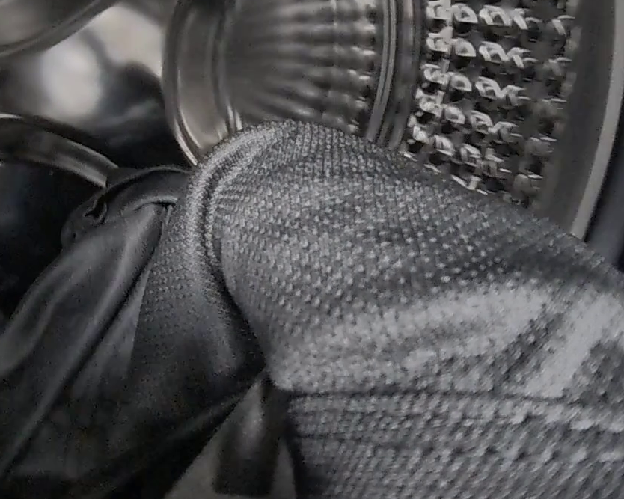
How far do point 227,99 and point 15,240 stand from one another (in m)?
0.18

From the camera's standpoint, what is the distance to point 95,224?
169 mm

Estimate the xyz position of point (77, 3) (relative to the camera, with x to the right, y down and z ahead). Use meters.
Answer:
(-0.132, -0.126, 0.163)

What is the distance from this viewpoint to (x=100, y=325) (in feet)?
0.47

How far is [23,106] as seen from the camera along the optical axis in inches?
7.33

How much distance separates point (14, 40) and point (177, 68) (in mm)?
97

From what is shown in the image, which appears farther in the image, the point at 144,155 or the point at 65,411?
the point at 144,155

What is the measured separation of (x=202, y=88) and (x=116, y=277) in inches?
5.17

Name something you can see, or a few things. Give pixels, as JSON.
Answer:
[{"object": "garment", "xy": [479, 350]}]

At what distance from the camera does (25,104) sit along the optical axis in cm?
18.6

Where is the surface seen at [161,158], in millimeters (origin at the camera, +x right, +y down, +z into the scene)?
(-97, -54, 234)

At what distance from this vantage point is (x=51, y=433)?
0.13 meters

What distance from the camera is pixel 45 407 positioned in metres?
0.13

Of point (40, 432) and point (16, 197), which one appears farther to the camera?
point (16, 197)

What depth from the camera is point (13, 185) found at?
0.22 metres

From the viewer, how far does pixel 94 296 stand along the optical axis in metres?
0.14

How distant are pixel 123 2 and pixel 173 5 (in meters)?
0.03

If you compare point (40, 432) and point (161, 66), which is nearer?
point (40, 432)
